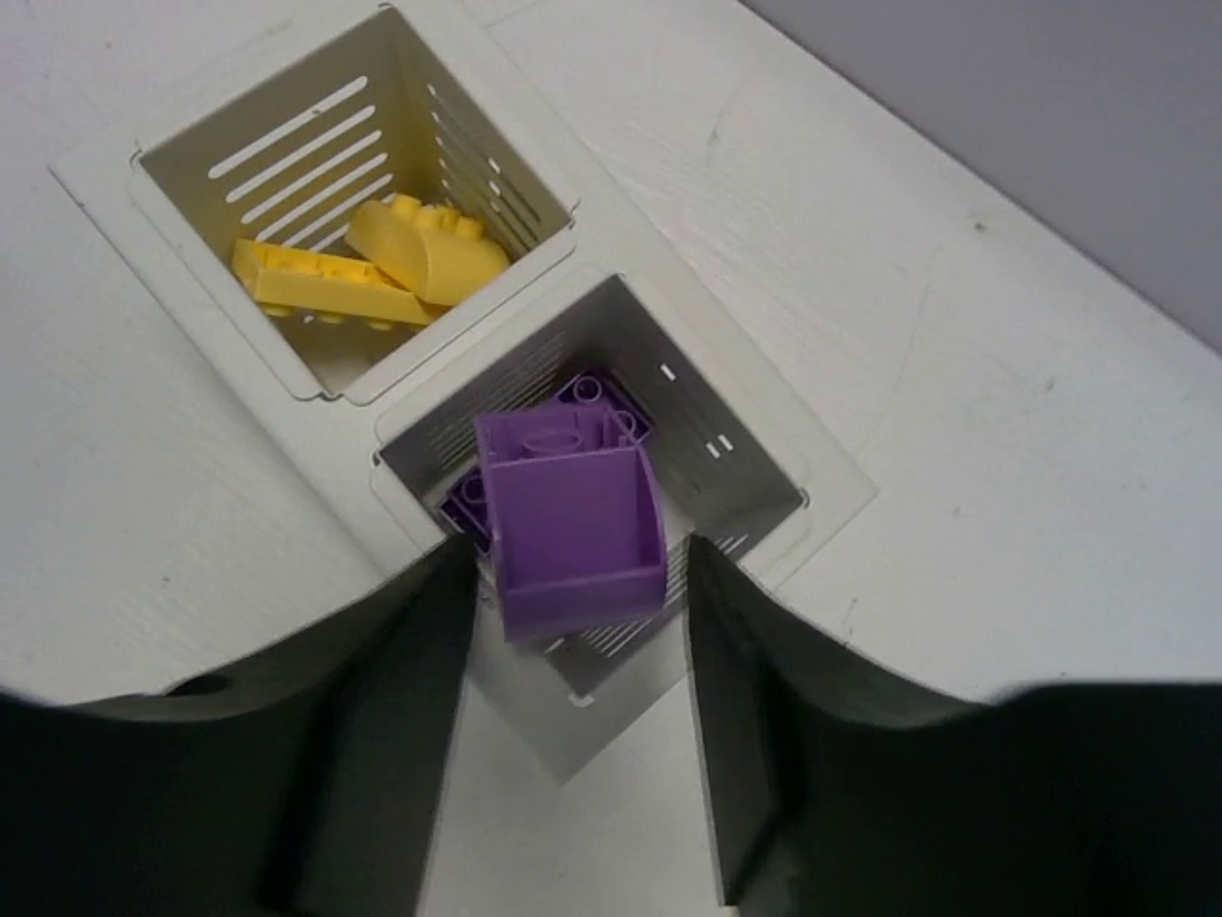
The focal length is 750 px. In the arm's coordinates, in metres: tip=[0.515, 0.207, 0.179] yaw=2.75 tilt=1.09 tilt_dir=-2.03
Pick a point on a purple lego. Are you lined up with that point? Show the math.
Purple lego: pixel (575, 511)
Going straight down, the gripper lands at: (580, 552)
Offset right in the picture ≈ -0.002 m
Offset up in the picture ≈ 0.007 m
Picture right, in the arm's axes = (cos(yaw), sin(yaw)) = (cos(2.75), sin(2.75)) = (-0.924, 0.382)
Picture up, in the arm's axes = (-sin(yaw), cos(yaw)) = (-0.382, -0.924)
Move = offset right × picture right + offset up × picture up = -0.002 × (-0.924, 0.382) + 0.007 × (-0.382, -0.924) = (-0.001, -0.007) m
Goal = tip + move = (0.515, 0.207) + (-0.001, -0.007) = (0.514, 0.200) m
Distance to move = √((-0.001)² + (-0.007)²) = 0.007 m
Lined up (within 0.02 m)? 0.007 < 0.02, so yes
